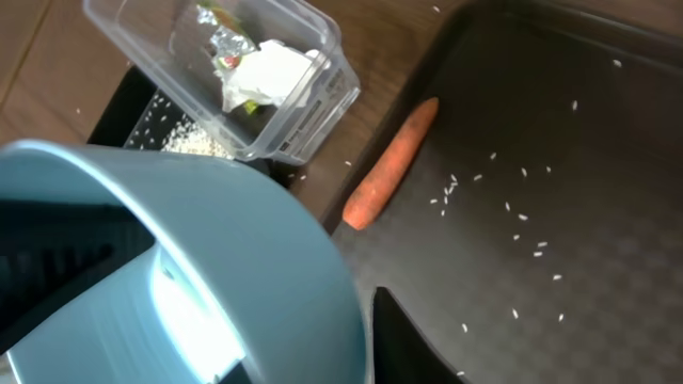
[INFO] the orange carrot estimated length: 13 centimeters
